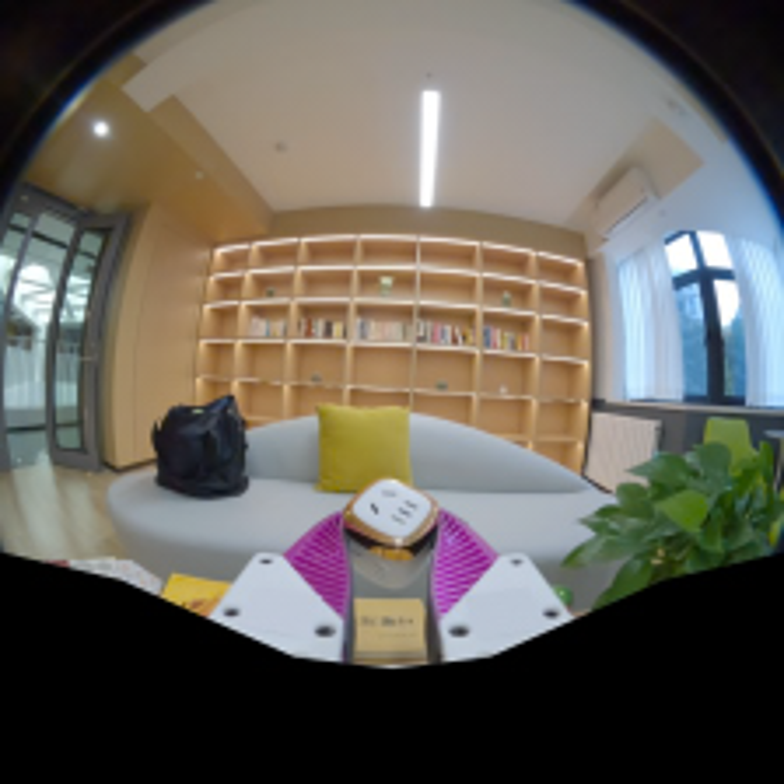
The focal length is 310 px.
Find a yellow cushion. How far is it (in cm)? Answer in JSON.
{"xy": [358, 446], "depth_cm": 120.8}
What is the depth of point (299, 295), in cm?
259.5
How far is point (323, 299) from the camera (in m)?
2.59
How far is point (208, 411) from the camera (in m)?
0.95
